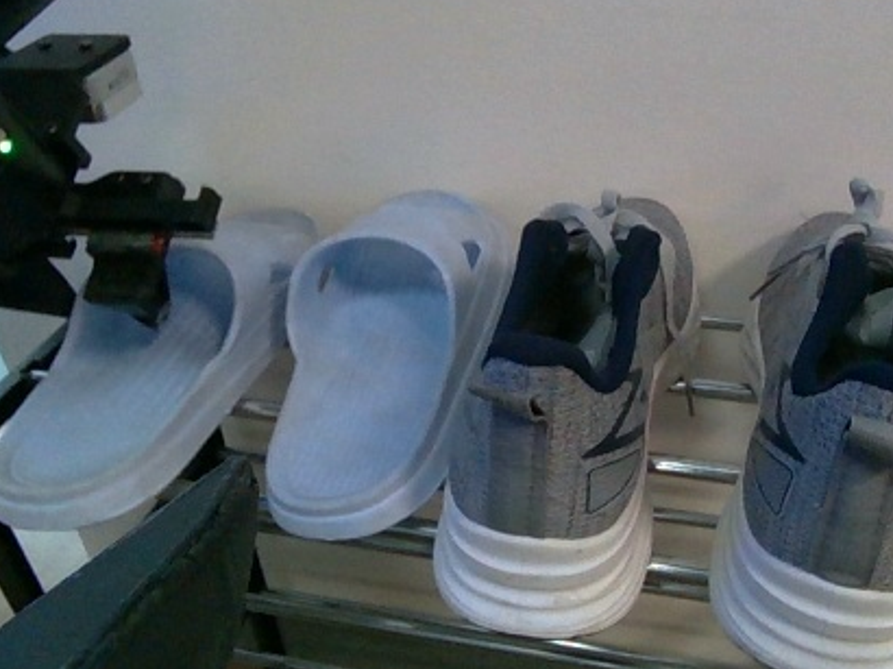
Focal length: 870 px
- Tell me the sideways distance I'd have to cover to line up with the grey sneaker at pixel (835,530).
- Right: 0.081m.
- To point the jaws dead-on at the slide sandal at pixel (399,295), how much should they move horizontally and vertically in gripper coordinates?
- Left: 0.086m; down: 0.158m.
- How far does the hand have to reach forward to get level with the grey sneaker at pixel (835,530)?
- 0.121m.
